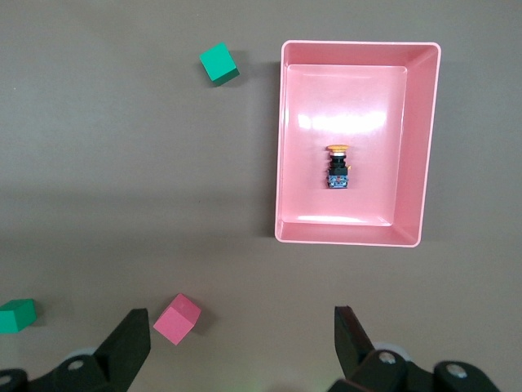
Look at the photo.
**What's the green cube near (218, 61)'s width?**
5.0 centimetres

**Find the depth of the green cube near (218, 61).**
53.6 centimetres

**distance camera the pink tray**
58.0 centimetres

